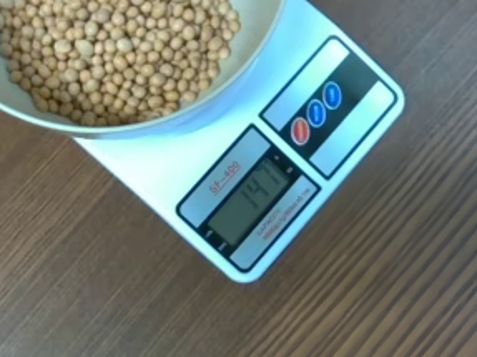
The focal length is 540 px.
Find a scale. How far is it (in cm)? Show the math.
Pixel: (238, 178)
Opposite edges: (160, 216), (333, 24)
Size in pixels = √((333 − 160)² + (216 − 24)²) = 258 px
True size ≈ 15.2 cm
Depth = focal length × true size / size in pixels = 540 × 15.2 / 258 = 31.8 cm
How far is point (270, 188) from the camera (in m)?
0.31
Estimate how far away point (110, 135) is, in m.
0.23
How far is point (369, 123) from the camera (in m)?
0.31
